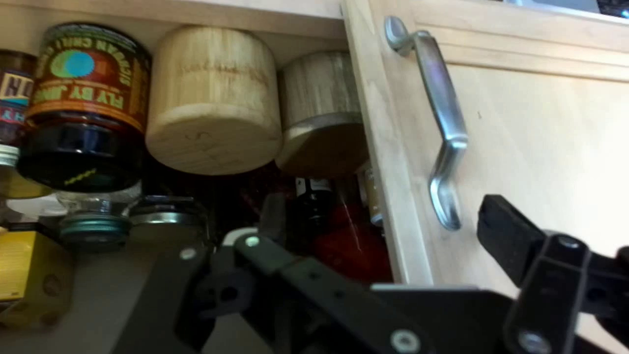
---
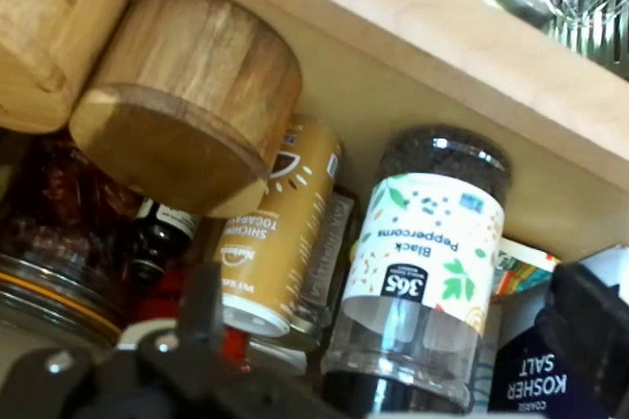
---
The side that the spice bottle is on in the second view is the right.
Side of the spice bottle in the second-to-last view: left.
